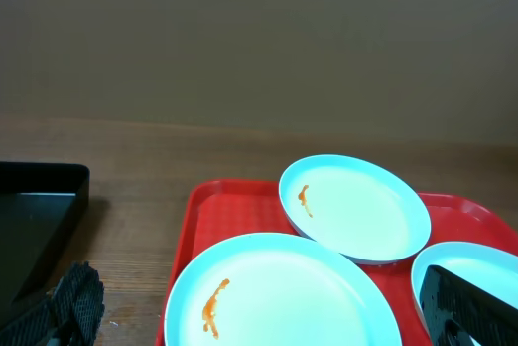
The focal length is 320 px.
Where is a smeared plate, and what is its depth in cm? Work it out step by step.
Location: (299, 299)
Opposite edges: (172, 290), (378, 290)
Apparent span = 378 − 172 = 206 px
Physical span ≈ 18.1 cm
Distance from the camera = focal length × physical span / apparent span = 320 × 18.1 / 206 = 28.1 cm
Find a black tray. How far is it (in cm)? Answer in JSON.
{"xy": [15, 203], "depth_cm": 36.0}
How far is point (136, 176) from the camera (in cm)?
44.2
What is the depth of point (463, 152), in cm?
65.9
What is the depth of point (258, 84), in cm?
58.9
